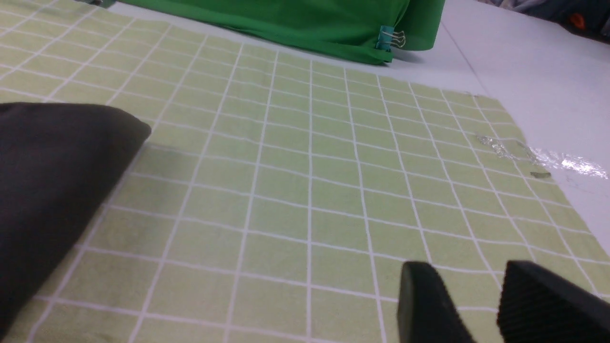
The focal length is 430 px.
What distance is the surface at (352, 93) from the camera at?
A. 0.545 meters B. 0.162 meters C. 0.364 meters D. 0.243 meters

A

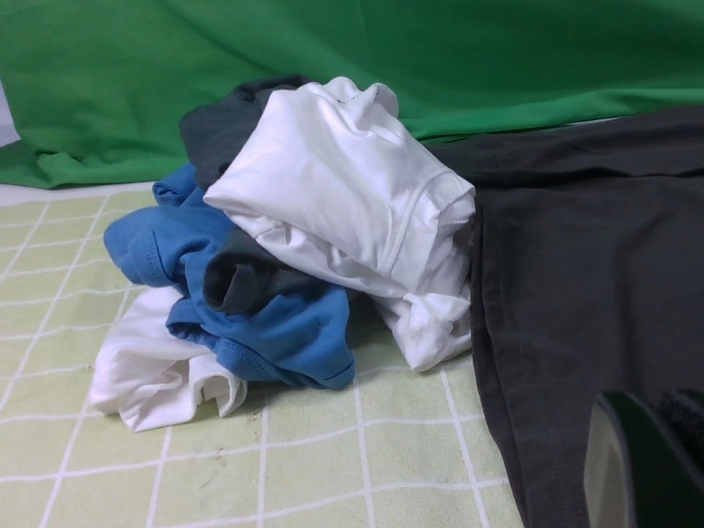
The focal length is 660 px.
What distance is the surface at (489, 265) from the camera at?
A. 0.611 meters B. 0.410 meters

B

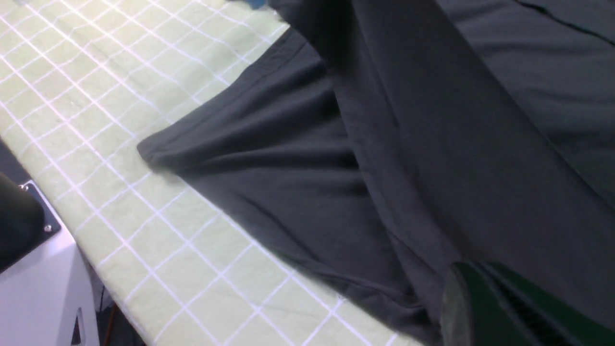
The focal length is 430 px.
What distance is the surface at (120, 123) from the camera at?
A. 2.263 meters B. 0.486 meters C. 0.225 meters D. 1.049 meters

B

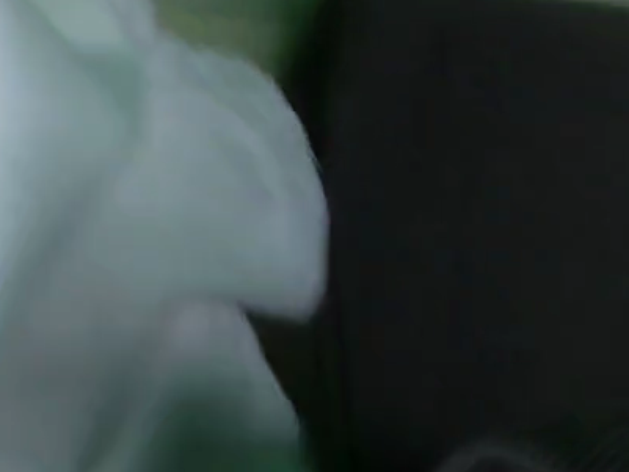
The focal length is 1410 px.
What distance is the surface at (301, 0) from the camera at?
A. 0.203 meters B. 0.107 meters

A

